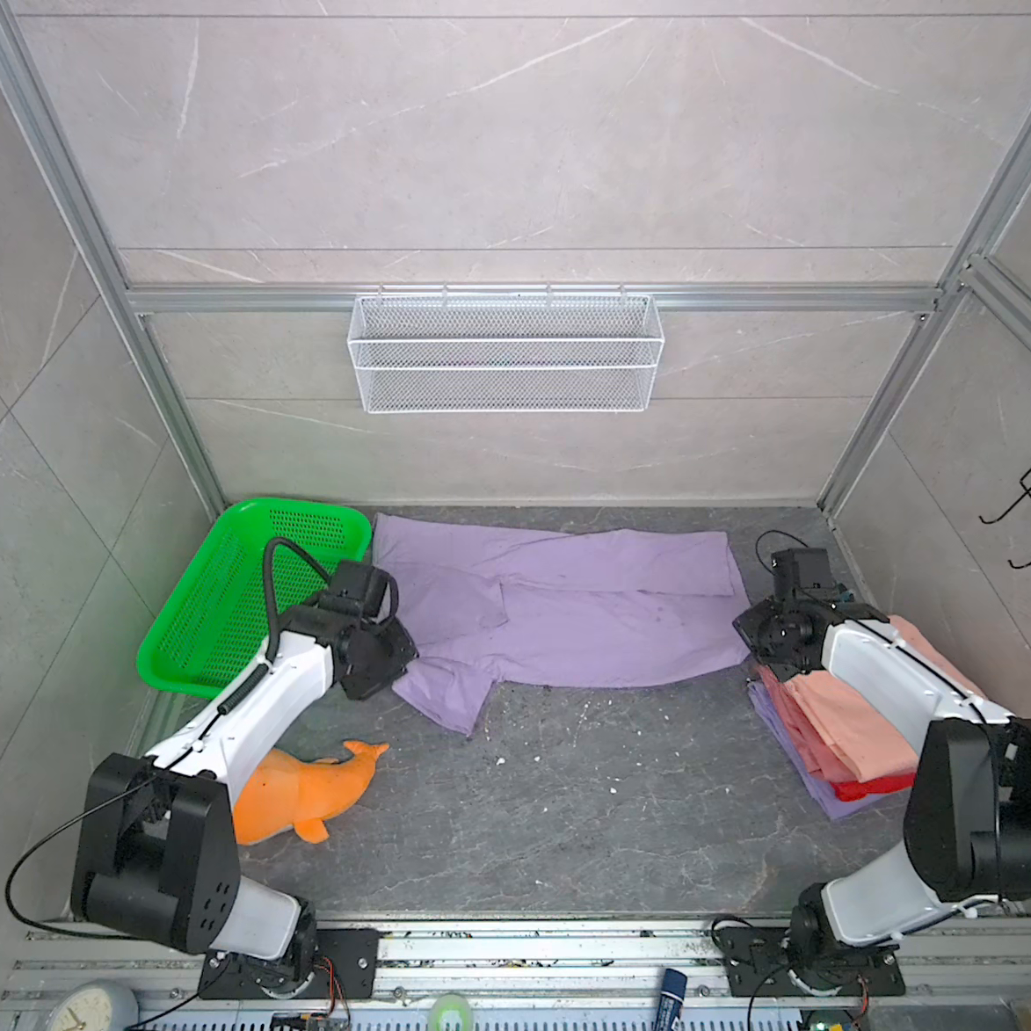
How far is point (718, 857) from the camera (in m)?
0.831
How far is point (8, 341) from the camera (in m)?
0.738
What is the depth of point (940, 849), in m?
0.468
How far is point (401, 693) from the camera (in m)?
0.899
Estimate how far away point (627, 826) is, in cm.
85.7
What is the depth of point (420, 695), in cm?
91.6
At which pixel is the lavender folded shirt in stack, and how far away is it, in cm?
(840, 813), 85.8 cm
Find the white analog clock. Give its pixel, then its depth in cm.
(103, 1018), 68.1 cm
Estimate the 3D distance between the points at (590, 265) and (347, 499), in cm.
63.8
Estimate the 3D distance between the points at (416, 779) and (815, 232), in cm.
93.8
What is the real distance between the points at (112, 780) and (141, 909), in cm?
8.9
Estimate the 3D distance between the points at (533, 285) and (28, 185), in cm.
64.1
